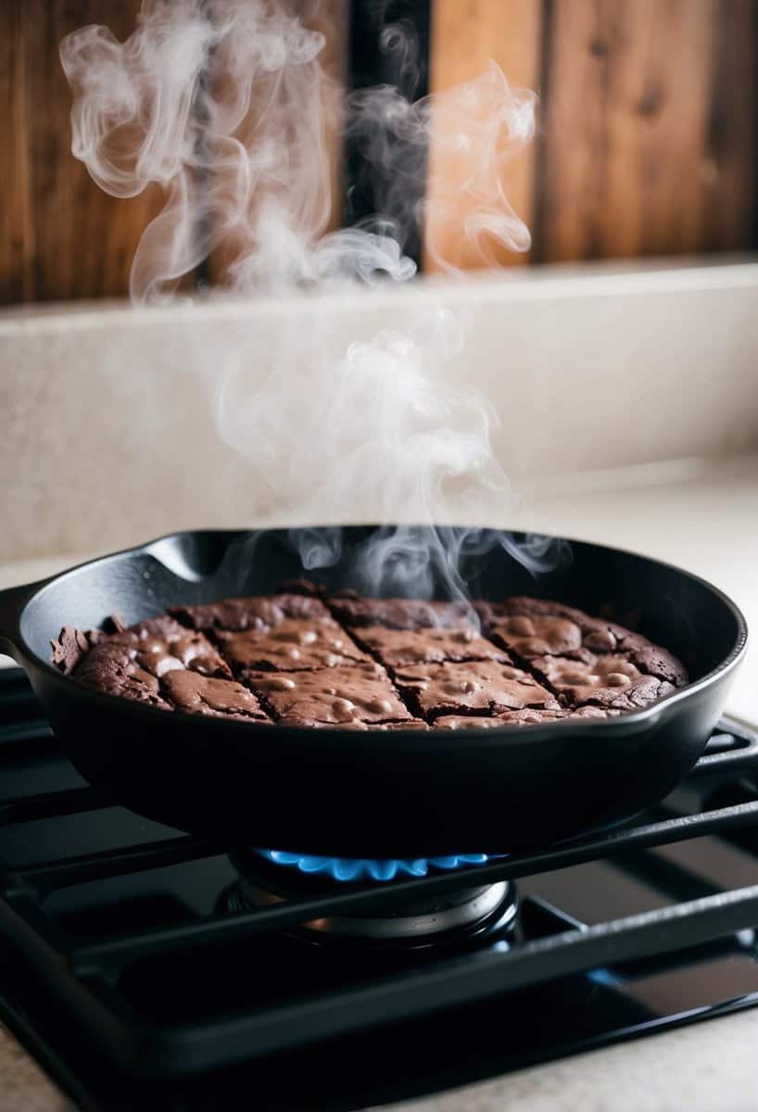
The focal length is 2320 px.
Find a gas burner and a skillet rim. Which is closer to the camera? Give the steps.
Gas burner: at (379, 923), depth ≈ 86.8 cm
Skillet rim: at (400, 734), depth ≈ 78.4 cm
Comparison: 78.4 < 86.8
Answer: skillet rim
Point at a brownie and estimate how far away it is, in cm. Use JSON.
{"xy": [372, 663], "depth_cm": 100.0}
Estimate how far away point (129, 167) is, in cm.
128.2
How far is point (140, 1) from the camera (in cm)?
127.1
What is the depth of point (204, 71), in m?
1.297
